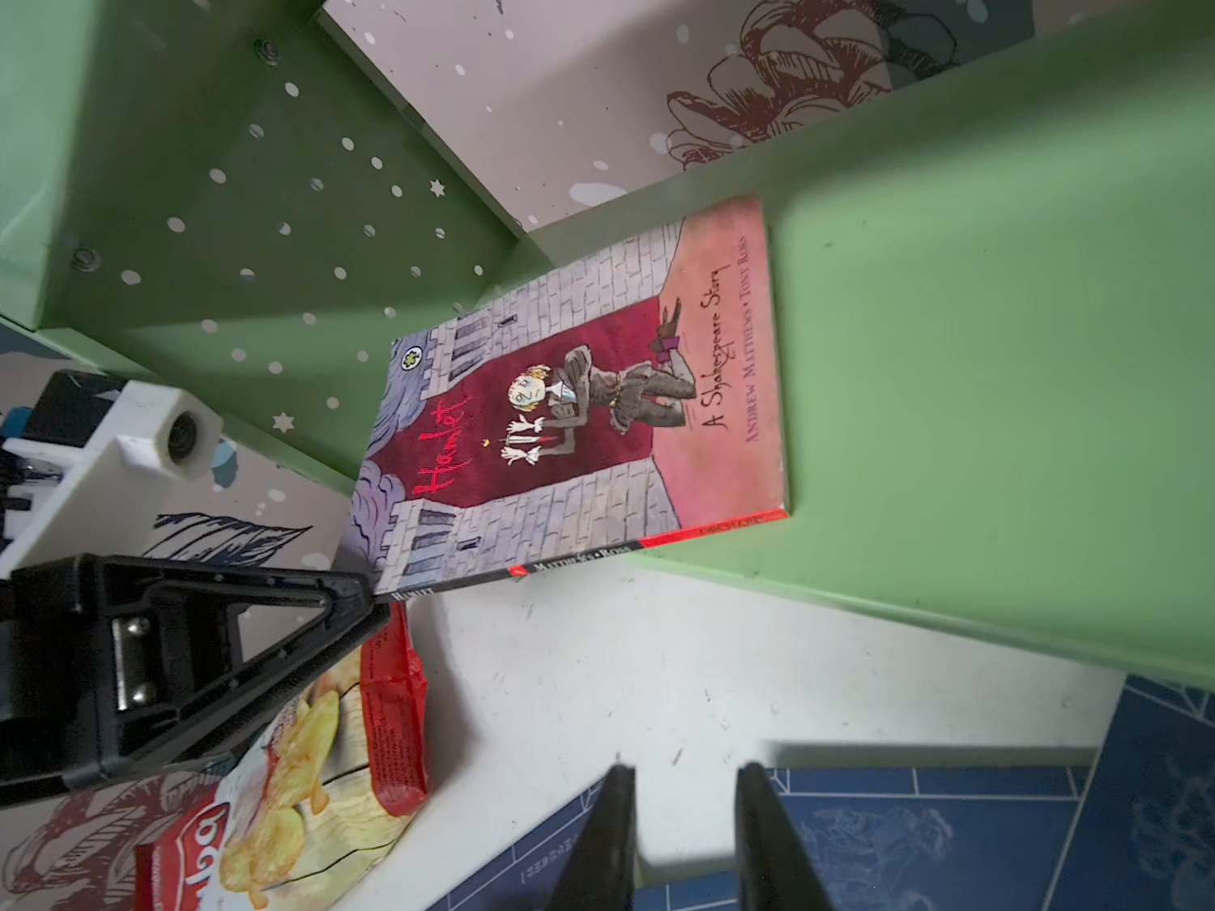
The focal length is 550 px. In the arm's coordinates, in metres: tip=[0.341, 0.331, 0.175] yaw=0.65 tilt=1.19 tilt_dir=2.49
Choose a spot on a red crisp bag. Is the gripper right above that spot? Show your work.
Red crisp bag: at (311, 807)
Going straight down, the gripper lands at: (914, 860)
Error right in the picture ≈ -0.338 m
Error up in the picture ≈ 0.032 m
Picture right, in the arm's axes = (cos(yaw), sin(yaw)) = (cos(0.65), sin(0.65)) = (0.796, 0.605)
Picture up, in the arm's axes = (-sin(yaw), cos(yaw)) = (-0.605, 0.796)
Move = error right × picture right + error up × picture up = -0.338 × (0.796, 0.605) + 0.032 × (-0.605, 0.796) = (-0.288, -0.179) m
Target = tip + move = (0.341, 0.331) + (-0.288, -0.179) = (0.053, 0.152) m
Length of the move = √((-0.288)² + (-0.179)²) = 0.339 m
Lined up (within 0.02 m)? 0.339 ≥ 0.02, so no
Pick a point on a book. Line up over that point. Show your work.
Book: at (581, 433)
Going straight down, the gripper lands at: (914, 860)
Error right in the picture ≈ -0.058 m
Error up in the picture ≈ 0.117 m
Picture right, in the arm's axes = (cos(yaw), sin(yaw)) = (cos(0.65), sin(0.65)) = (0.796, 0.605)
Picture up, in the arm's axes = (-sin(yaw), cos(yaw)) = (-0.605, 0.796)
Move = error right × picture right + error up × picture up = -0.058 × (0.796, 0.605) + 0.117 × (-0.605, 0.796) = (-0.117, 0.058) m
Target = tip + move = (0.341, 0.331) + (-0.117, 0.058) = (0.224, 0.389) m
Length of the move = √((-0.117)² + 0.058²) = 0.131 m
Lined up before the move (within 0.02 m)? 0.131 ≥ 0.02, so no
